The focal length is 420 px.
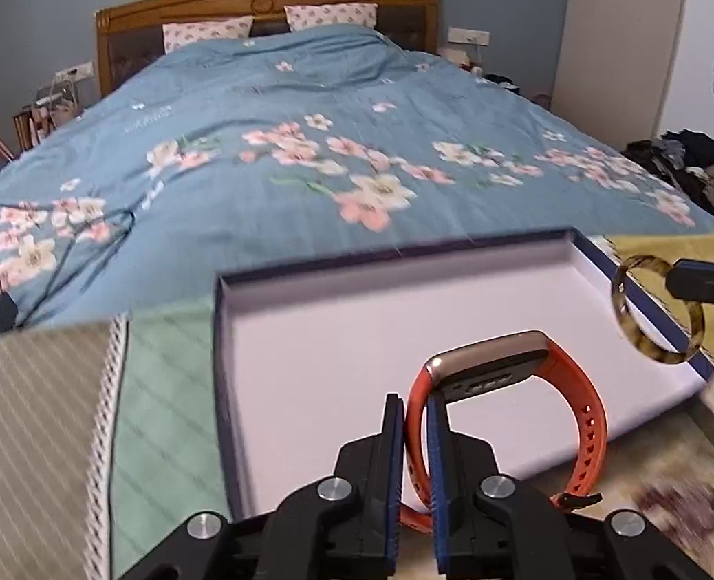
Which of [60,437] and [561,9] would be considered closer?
[60,437]

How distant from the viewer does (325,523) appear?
0.065 metres

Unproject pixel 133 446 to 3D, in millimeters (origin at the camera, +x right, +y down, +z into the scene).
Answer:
(-133, 88, 209)

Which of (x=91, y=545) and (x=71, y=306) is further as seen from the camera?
(x=71, y=306)

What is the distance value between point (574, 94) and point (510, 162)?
6.246 ft

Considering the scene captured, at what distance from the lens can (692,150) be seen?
4.079 ft

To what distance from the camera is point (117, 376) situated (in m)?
0.250

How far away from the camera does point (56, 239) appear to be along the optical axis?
1.968 feet

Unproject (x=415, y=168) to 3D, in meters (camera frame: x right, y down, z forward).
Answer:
(0.097, -0.208, 0.699)

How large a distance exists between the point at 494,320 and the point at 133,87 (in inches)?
65.78

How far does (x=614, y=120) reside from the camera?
6.089 feet

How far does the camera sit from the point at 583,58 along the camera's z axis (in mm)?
1964

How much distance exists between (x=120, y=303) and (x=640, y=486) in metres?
0.481

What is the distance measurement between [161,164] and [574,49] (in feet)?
8.017

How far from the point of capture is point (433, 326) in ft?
0.942

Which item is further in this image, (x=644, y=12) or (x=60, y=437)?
(x=644, y=12)

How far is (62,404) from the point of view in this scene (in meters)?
0.227

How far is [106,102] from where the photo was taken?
1.254 metres

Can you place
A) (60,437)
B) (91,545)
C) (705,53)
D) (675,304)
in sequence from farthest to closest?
(705,53), (675,304), (60,437), (91,545)

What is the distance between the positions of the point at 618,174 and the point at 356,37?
53.11 inches

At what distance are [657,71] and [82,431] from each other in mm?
2341

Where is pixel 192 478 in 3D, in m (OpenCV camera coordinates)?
(-0.090, 0.098, 0.197)

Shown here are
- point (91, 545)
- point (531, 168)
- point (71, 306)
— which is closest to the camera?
point (91, 545)
